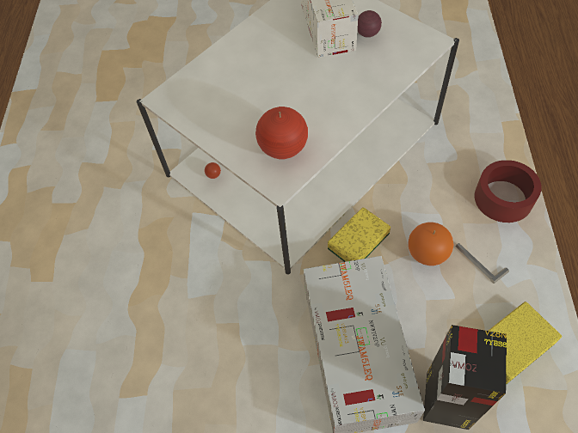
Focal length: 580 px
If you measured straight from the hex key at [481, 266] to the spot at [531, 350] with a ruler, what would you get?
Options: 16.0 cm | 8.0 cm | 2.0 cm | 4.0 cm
16.0 cm
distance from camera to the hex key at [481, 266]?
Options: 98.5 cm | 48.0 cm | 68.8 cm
98.5 cm
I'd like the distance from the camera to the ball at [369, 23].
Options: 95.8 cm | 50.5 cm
95.8 cm
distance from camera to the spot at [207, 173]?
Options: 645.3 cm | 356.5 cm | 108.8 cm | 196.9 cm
108.8 cm
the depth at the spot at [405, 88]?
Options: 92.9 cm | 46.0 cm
92.9 cm
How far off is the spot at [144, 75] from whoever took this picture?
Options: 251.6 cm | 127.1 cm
127.1 cm
